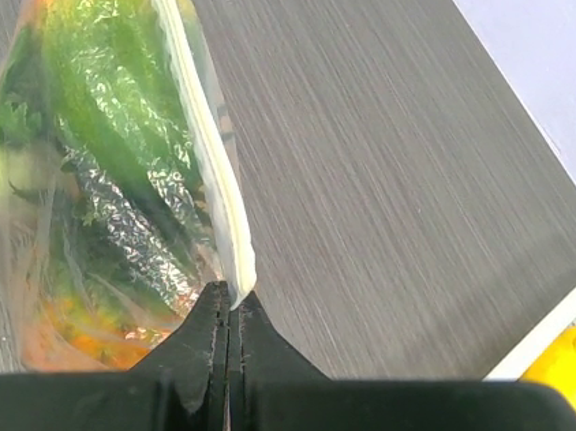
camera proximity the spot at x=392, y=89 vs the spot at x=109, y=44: the spot at x=109, y=44
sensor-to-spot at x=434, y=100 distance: 63.0 centimeters
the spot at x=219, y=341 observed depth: 9.9 centimeters
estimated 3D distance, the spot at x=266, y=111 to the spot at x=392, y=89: 17.3 centimeters
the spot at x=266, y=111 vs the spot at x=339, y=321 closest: the spot at x=339, y=321
